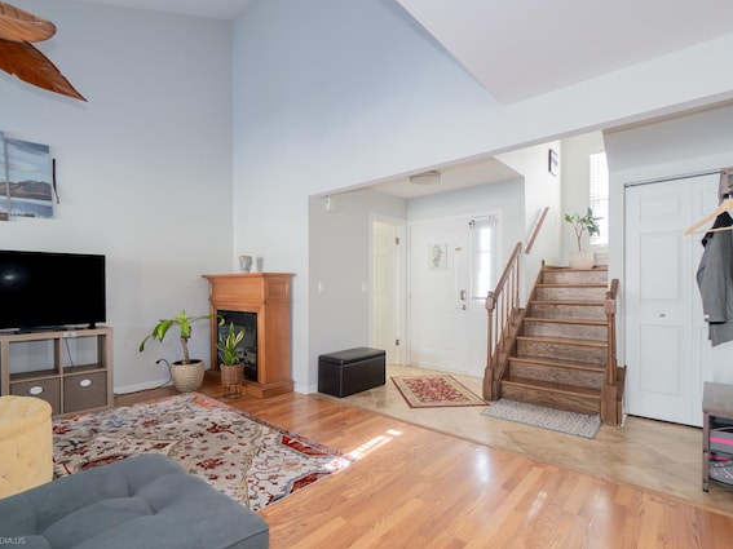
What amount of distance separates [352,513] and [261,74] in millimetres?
4985

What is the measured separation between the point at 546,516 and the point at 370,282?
339 centimetres

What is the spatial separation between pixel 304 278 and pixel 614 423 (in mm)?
3274

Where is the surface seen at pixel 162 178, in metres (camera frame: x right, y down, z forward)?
(-2.49, -1.16, 4.75)

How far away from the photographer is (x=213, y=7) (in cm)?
495

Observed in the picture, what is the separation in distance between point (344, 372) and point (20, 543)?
10.5 ft

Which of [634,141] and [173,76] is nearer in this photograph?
[634,141]

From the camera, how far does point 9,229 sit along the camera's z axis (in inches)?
149

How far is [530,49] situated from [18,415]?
11.4 feet

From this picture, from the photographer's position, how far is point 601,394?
342cm

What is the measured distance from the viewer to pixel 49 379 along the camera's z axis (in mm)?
3523

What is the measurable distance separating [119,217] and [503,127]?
4144mm

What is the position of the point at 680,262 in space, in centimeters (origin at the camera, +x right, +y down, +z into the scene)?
(276, -10, 335)

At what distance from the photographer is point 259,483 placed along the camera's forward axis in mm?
2385

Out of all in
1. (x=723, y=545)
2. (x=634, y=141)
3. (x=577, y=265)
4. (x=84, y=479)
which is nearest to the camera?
(x=84, y=479)

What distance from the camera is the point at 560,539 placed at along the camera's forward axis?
6.16 feet

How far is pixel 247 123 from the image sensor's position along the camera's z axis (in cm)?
518

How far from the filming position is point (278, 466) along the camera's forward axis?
102 inches

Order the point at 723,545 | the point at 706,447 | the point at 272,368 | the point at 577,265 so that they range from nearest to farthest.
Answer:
the point at 723,545 < the point at 706,447 < the point at 272,368 < the point at 577,265

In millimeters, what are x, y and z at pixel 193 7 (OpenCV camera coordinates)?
(-2142, -3313, 4828)

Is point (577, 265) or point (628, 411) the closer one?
point (628, 411)

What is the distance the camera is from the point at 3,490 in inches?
77.1

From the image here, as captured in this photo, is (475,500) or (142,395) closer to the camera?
(475,500)
